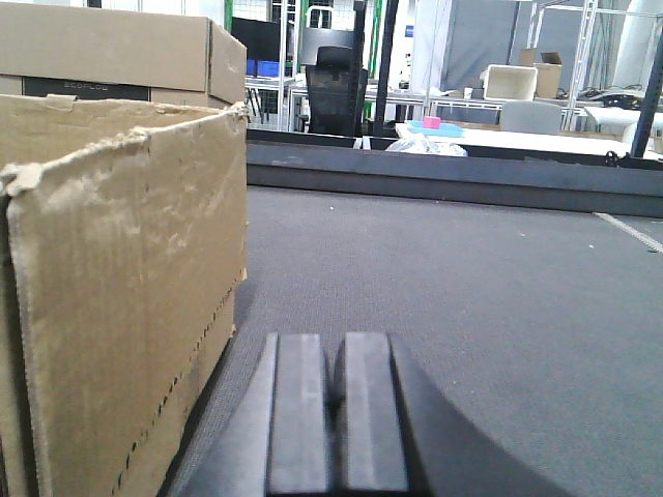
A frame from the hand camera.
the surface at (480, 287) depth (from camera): 61 centimeters.
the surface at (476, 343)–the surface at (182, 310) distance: 30 centimeters.
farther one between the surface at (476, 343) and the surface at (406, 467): The surface at (476, 343).
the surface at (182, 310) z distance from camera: 29 centimeters.
